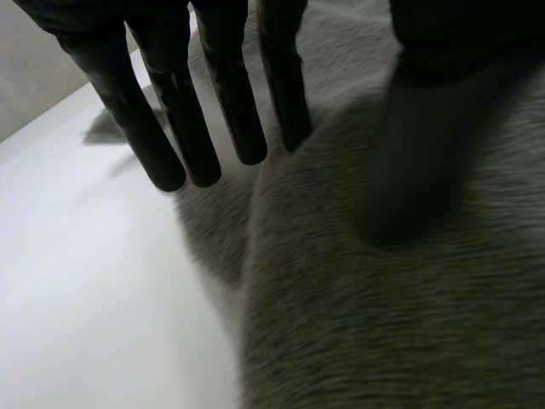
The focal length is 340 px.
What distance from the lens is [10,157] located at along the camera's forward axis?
562 mm

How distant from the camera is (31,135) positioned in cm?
59.5

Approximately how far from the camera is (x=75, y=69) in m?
0.64

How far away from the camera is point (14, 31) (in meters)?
0.57

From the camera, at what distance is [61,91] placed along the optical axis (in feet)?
2.12

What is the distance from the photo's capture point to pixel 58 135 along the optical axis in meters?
0.53

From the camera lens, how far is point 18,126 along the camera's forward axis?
0.64 m
